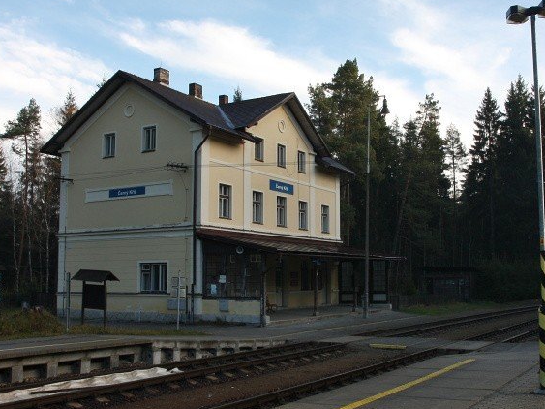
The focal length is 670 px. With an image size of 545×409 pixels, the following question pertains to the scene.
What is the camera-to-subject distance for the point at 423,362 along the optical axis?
14722mm

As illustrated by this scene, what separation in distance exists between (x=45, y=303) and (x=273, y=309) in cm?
1421

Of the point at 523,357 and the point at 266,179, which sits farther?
the point at 266,179

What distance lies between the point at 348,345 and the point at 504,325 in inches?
462

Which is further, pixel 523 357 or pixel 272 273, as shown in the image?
pixel 272 273

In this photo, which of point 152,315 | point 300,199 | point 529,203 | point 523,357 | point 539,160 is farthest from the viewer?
point 529,203

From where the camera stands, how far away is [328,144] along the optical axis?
51.0 metres

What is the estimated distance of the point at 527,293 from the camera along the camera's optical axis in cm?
5621

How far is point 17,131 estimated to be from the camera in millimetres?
53610

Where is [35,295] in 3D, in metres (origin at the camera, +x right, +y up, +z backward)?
(-13.80, -5.31, -39.68)

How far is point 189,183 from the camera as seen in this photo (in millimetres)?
30048

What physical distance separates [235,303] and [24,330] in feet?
29.4

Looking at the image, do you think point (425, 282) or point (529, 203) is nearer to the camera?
point (425, 282)

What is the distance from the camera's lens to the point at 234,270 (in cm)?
3035

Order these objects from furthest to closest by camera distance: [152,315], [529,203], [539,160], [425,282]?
1. [529,203]
2. [425,282]
3. [152,315]
4. [539,160]

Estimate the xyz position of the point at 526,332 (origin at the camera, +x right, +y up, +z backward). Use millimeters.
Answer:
(9337, -4714, -23754)

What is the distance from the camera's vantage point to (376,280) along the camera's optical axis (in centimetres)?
4103

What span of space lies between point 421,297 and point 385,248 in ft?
56.1

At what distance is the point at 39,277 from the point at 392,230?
29.6m

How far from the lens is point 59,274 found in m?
34.6

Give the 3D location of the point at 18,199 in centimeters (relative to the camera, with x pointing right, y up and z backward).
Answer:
(-1937, 36, -5259)

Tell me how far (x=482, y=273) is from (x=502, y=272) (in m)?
1.67

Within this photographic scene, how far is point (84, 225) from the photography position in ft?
110
